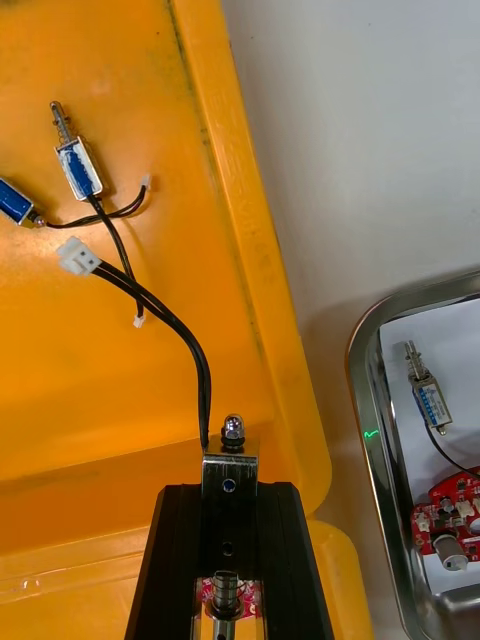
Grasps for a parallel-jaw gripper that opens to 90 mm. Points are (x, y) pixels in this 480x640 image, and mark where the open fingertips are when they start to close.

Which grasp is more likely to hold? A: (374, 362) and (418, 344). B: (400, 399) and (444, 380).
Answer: B

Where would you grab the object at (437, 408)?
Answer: [[392, 398], [450, 379]]

